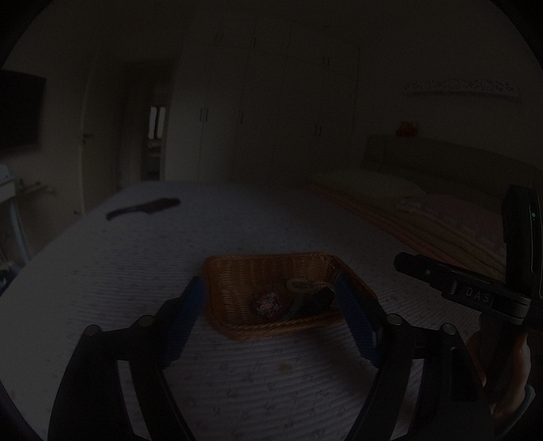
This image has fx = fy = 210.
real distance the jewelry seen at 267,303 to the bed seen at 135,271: 11.6 in
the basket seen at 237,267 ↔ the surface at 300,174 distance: 80.4 in
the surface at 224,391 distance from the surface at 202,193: 39.4 in
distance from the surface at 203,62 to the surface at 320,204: 71.5 in
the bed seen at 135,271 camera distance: 14.8 in
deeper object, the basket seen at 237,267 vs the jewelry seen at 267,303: The basket
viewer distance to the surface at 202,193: 42.1 in
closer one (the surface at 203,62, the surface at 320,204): The surface at 320,204
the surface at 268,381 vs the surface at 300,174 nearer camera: The surface at 268,381
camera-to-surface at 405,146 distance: 52.6 in
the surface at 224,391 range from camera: 7.6 in
